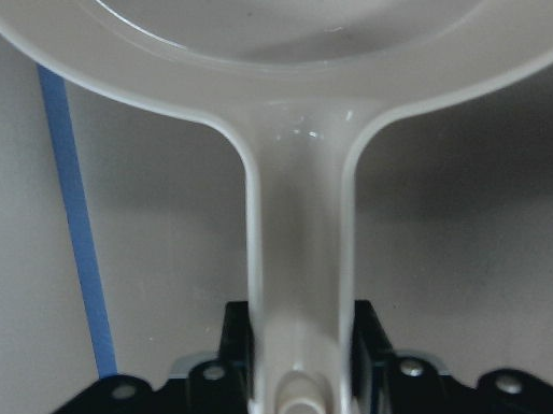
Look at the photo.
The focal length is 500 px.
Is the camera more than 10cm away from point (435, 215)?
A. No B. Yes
B
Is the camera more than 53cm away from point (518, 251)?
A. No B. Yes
A
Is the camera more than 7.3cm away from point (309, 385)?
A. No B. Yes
B
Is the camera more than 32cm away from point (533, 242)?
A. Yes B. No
B
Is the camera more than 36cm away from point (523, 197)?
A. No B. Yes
A
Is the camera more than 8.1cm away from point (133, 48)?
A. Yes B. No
A
